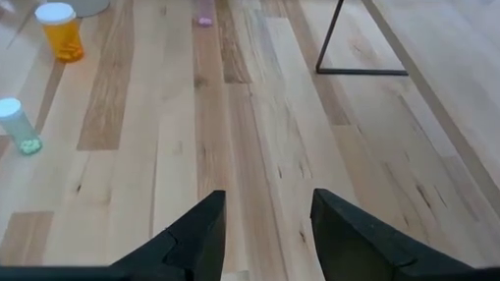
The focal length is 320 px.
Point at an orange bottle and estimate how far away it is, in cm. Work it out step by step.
Location: (55, 14)
Edges: (47, 38), (77, 23)
Apparent size = sqrt((77 - 47)^2 + (38 - 23)^2) = 34 px
Physical size: about 4.3 cm
Distance = focal length * physical size / apparent size = 320 * 4.3 / 34 = 40.5 cm
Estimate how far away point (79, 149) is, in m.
0.355
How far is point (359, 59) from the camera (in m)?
0.522
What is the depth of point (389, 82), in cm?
49.1
